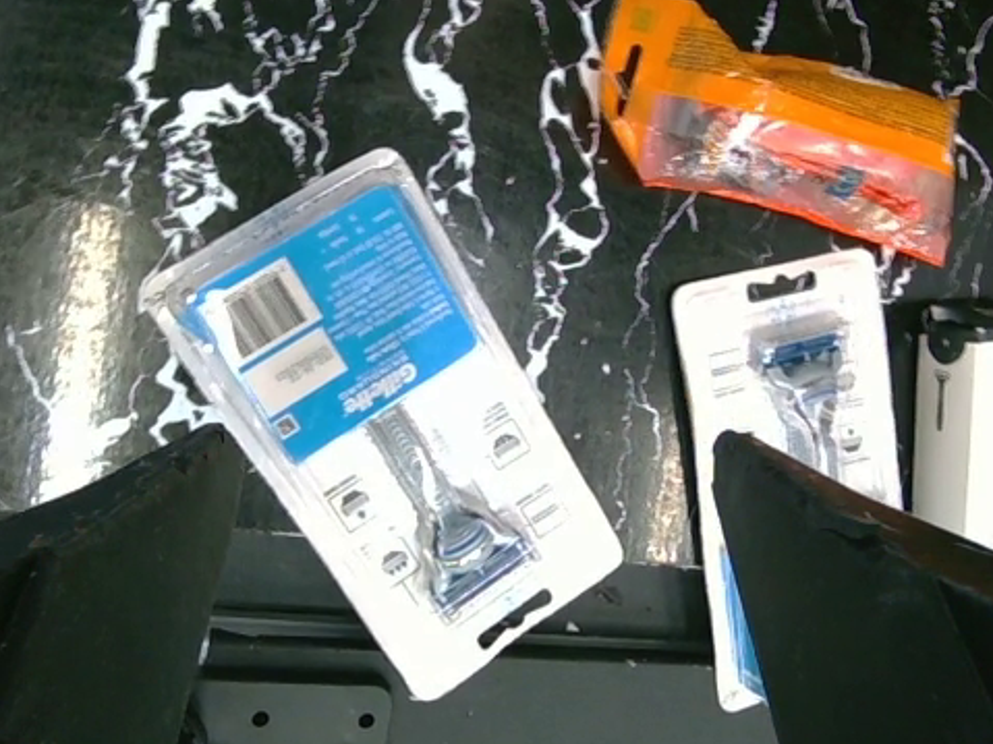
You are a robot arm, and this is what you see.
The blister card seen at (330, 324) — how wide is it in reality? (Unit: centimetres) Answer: 10.2
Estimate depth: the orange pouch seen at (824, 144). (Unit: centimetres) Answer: 31.7
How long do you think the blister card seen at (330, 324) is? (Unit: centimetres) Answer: 19.5
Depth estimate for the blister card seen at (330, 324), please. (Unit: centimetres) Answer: 28.2
